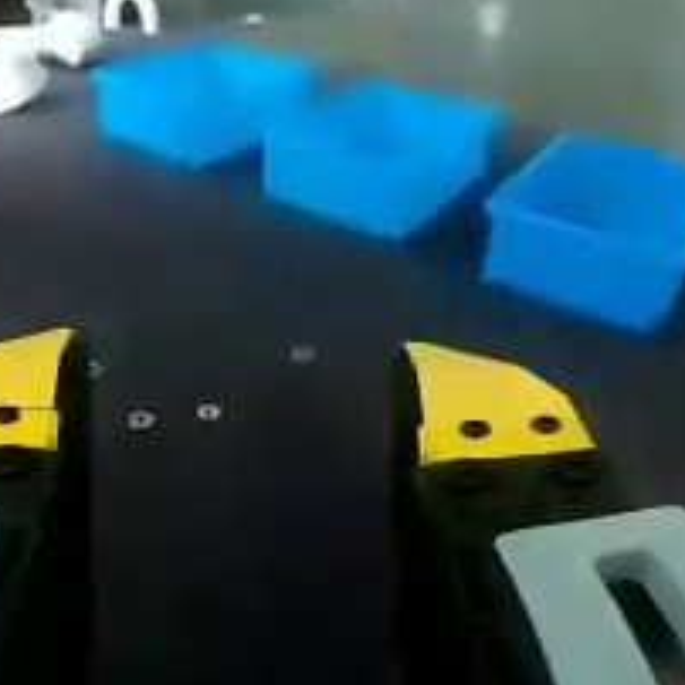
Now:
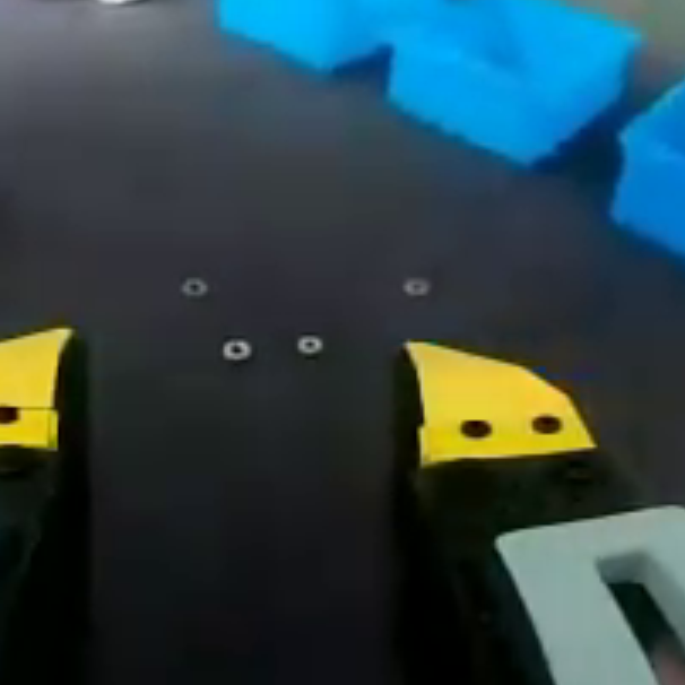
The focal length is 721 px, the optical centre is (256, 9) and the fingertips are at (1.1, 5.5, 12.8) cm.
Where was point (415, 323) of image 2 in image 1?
[312, 382]
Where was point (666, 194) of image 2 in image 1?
[535, 253]
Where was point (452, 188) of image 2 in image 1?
[329, 264]
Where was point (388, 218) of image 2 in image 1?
[271, 294]
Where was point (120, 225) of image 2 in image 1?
[19, 314]
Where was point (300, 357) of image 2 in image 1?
[201, 423]
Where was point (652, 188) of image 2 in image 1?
[522, 248]
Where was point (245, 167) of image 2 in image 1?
[132, 258]
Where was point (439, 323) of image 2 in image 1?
[339, 376]
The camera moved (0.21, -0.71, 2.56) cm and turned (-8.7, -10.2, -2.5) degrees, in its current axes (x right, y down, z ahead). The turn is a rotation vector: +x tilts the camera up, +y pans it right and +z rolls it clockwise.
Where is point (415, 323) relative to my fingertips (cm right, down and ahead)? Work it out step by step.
Same point in image 1: (312, 382)
Lens distortion: too large to triangulate
Depth ≈ 26.9 cm
Right of the camera ≈ 6.4 cm
Down from the camera ≈ 12.8 cm
Offset = (right, down, depth) - fingertips = (6.4, 12.8, 26.9) - (1.1, 5.5, 12.8) = (5.3, 7.3, 14.1) cm
Between the fingers? no
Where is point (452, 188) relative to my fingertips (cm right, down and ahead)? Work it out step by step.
Same point in image 1: (329, 264)
Lens distortion: too large to triangulate
Depth ≈ 36.8 cm
Right of the camera ≈ 10.5 cm
Down from the camera ≈ 9.6 cm
Offset = (right, down, depth) - fingertips = (10.5, 9.6, 36.8) - (1.1, 5.5, 12.8) = (9.4, 4.1, 24.0) cm
Between the fingers? no
